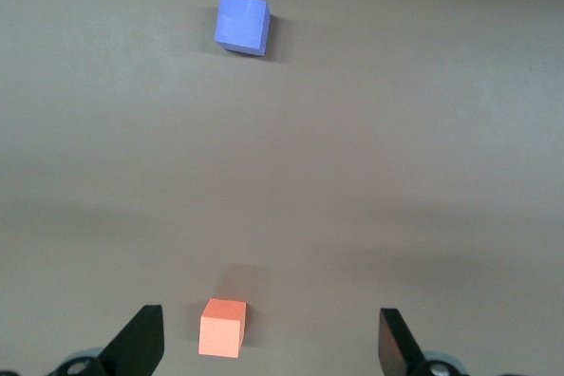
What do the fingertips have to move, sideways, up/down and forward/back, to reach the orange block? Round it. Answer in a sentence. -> The orange block is 4 inches to the left, 8 inches down and 15 inches forward.
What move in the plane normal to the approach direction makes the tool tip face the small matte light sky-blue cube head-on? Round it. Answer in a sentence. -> Jog 2 inches to the left and 9 inches up.
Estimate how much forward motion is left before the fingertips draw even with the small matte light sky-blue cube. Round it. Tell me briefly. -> Around 13 inches forward.
